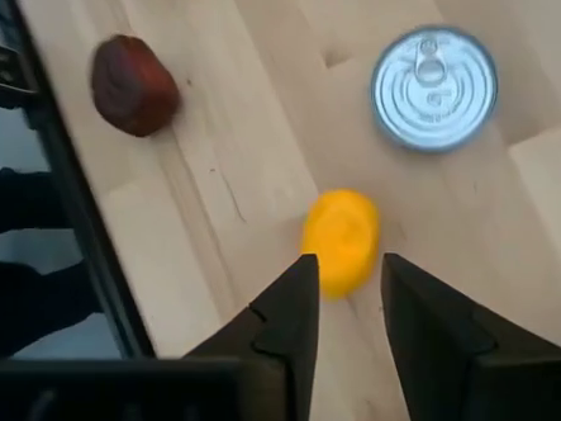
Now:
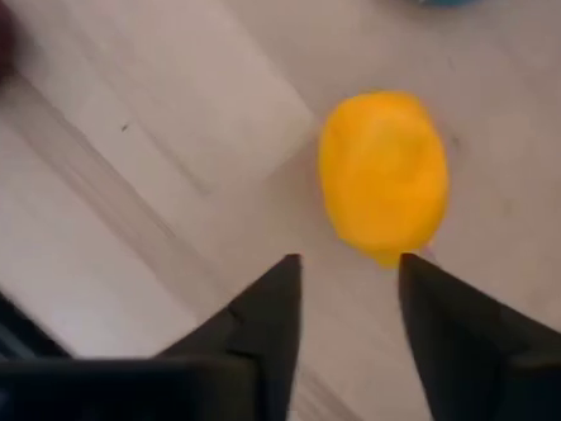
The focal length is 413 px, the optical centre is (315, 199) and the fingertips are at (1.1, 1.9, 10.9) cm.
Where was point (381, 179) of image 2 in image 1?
[334, 238]
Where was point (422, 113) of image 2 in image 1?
[365, 208]
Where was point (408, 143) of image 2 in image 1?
[351, 222]
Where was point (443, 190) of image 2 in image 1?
[368, 255]
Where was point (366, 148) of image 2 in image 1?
[327, 218]
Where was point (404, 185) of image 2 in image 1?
[343, 245]
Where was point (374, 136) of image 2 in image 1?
[333, 212]
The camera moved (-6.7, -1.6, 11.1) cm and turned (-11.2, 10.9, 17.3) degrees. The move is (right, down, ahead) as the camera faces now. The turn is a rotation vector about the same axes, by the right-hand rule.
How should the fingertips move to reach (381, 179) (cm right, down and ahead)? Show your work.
Same point in image 1: (334, 238)
Lens distortion: small
With the camera's turn undone = (334, 238) rotated by (11.2, -10.9, -17.3) degrees = (255, 162)
Disparity in x = 255 - 381 = -126 px
Pixels from centre = 255 - 315 = -60 px
Depth = (focal length * move right - pixels from centre * move ahead) / disparity = (413 * (-6.7) - (-60) * 11.1) / (-126) = (-2767.1 - (-666)) / (-126) = -2101.1 / (-126) = 16.7 cm
Right of the camera = (x - centre x) * depth / focal length = (381 - 315) * 16.7 / 413 = 2.7 cm
Down from the camera = (y - centre y) * depth / focal length = (179 - 199) * 16.7 / 413 = -0.8 cm
Offset = (right, down, depth) - fingertips = (2.7, -0.8, 16.7) - (1.1, 1.9, 10.9) = (1.6, -2.7, 5.8) cm
Would the fingertips close on that exact spot? no
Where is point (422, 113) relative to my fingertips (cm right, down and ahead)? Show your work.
Same point in image 1: (365, 208)
Lens distortion: small
With the camera's turn undone = (365, 208) rotated by (11.2, -10.9, -17.3) degrees = (275, 124)
Disparity in x = 275 - 422 = -147 px
Pixels from centre = 275 - 315 = -40 px
Depth = (focal length * move right - pixels from centre * move ahead) / disparity = (413 * (-6.7) - (-40) * 11.1) / (-147) = (-2767.1 - (-444)) / (-147) = -2323.1 / (-147) = 15.8 cm
Right of the camera = (x - centre x) * depth / focal length = (422 - 315) * 15.8 / 413 = 4.1 cm
Down from the camera = (y - centre y) * depth / focal length = (113 - 199) * 15.8 / 413 = -3.3 cm
Offset = (right, down, depth) - fingertips = (4.1, -3.3, 15.8) - (1.1, 1.9, 10.9) = (3.0, -5.2, 4.9) cm
Would the fingertips close on that exact spot? no
